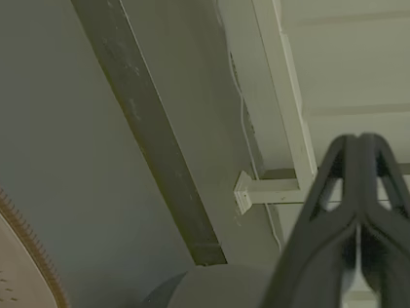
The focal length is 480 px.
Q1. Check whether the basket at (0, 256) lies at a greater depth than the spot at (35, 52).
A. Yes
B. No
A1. B.

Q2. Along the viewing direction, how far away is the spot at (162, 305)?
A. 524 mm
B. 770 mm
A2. B.

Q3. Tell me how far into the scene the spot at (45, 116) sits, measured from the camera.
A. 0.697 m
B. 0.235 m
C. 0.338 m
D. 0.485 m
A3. A.

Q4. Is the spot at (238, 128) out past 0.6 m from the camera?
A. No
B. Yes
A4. B.

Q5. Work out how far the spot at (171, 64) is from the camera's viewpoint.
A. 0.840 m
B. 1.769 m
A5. A.

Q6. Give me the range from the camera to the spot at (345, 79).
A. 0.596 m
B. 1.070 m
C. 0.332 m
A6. B.

